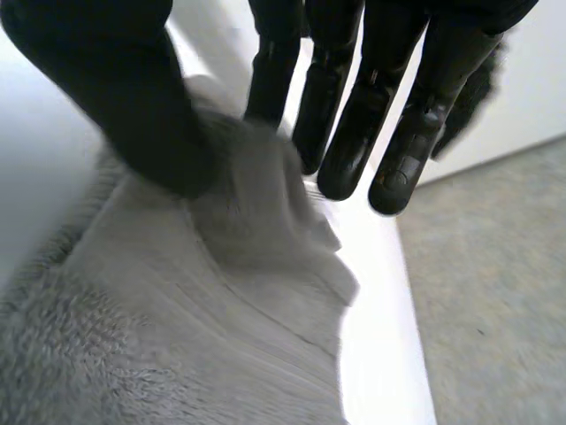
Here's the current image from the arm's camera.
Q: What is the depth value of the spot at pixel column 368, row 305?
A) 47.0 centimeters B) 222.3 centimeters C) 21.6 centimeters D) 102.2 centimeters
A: A)
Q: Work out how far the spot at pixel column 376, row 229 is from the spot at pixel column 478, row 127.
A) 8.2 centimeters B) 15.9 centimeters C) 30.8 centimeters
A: C)
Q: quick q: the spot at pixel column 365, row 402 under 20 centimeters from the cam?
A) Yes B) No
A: B)
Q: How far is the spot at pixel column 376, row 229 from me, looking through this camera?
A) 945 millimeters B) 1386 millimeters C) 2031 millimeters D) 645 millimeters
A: D)
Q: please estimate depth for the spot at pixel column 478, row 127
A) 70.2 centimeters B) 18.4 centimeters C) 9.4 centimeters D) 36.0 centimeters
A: A)
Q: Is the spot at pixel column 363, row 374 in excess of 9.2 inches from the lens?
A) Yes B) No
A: A)
